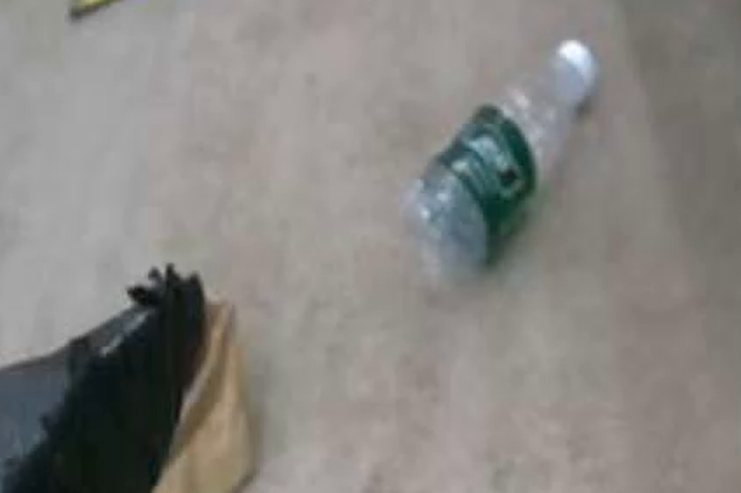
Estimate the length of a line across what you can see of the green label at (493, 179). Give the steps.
True size ≈ 4.8 cm
Edges: (469, 192), (532, 161)
Apparent size = √((532 − 469)² + (192 − 161)²) = 70 px
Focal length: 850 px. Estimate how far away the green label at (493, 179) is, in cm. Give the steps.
Distance from the camera = focal length × true size ÷ apparent size = 850 × 4.8 ÷ 70 = 58.3 cm
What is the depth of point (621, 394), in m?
0.506
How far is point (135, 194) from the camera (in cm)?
71.7
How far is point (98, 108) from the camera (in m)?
0.800
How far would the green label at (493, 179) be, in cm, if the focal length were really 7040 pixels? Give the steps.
Distance from the camera = focal length × true size ÷ apparent size = 7040 × 4.8 ÷ 70 = 482.7 cm
